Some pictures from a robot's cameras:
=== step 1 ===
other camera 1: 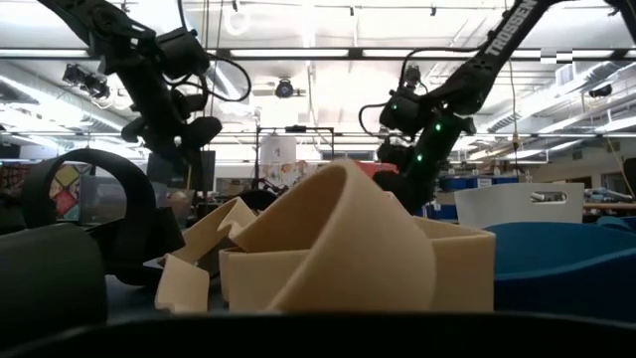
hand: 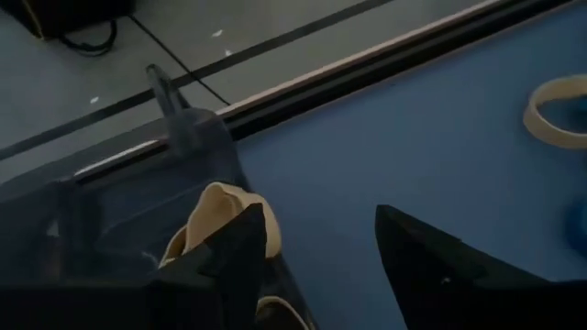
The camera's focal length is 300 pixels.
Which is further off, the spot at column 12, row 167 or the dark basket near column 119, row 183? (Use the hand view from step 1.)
The spot at column 12, row 167.
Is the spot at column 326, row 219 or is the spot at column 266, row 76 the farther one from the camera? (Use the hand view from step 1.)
The spot at column 266, row 76.
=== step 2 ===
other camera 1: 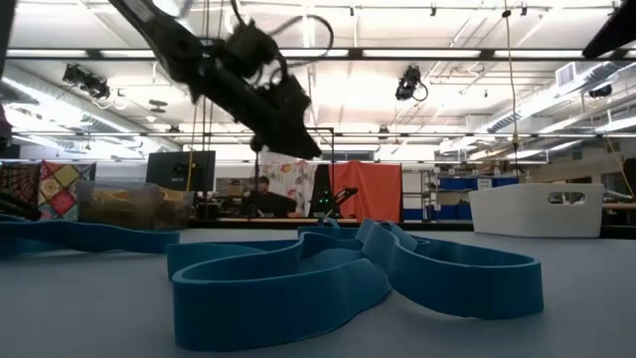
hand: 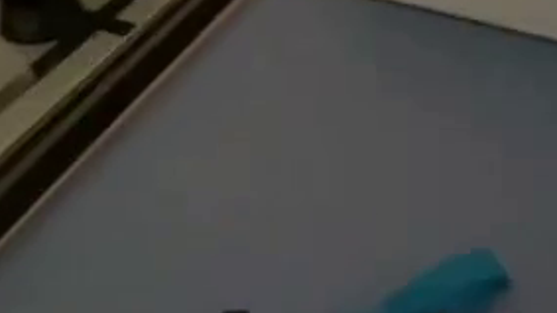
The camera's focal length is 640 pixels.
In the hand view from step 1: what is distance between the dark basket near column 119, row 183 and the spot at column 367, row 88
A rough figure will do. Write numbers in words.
Two hundred thirty-three millimetres.
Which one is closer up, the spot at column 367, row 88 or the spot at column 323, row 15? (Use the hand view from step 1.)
The spot at column 367, row 88.
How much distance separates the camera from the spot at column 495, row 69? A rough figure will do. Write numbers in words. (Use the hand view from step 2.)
Three hundred seventy millimetres.
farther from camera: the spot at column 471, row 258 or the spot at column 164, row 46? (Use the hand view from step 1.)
The spot at column 164, row 46.
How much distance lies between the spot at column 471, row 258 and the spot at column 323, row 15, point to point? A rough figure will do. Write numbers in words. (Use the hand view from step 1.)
One thousand seven hundred eight millimetres.
